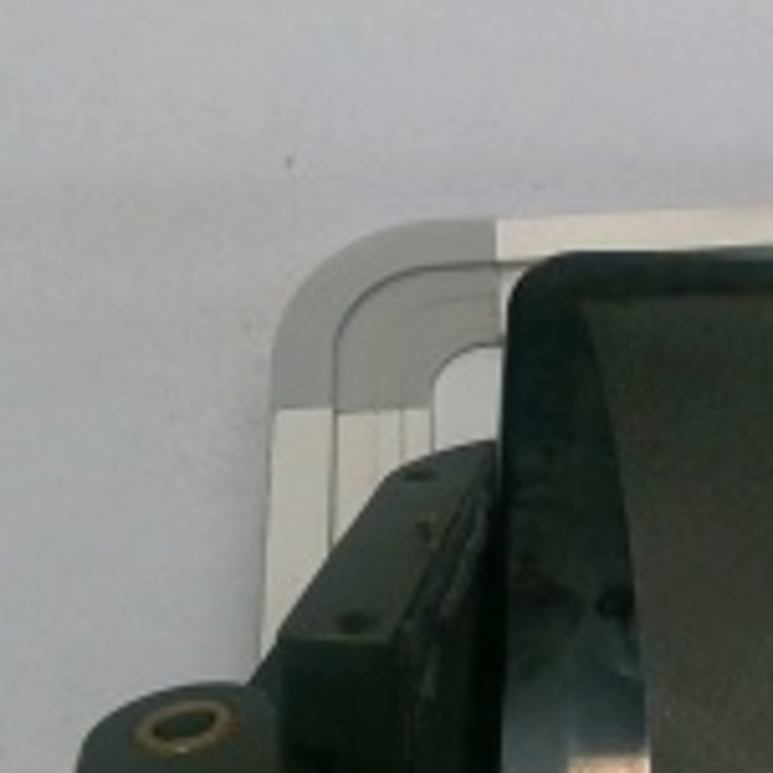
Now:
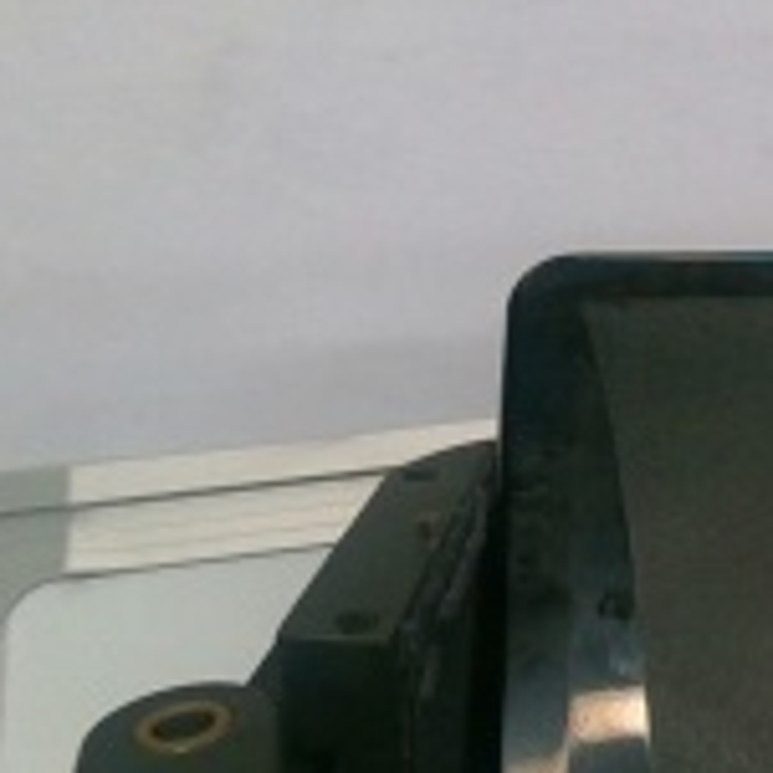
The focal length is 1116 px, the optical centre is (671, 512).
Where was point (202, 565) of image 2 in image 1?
hidden
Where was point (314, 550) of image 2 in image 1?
hidden
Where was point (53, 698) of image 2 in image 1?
hidden
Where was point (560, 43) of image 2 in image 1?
out of view
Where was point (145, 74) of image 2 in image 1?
out of view
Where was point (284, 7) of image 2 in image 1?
out of view
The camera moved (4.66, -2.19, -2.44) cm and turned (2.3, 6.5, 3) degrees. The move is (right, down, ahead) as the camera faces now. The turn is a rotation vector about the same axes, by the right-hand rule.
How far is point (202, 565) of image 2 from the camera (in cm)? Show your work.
In image 1: hidden, so can't triangulate
Estimated depth ≈ 15.5 cm
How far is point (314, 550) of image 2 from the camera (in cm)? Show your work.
In image 1: hidden, so can't triangulate
Estimated depth ≈ 15.9 cm
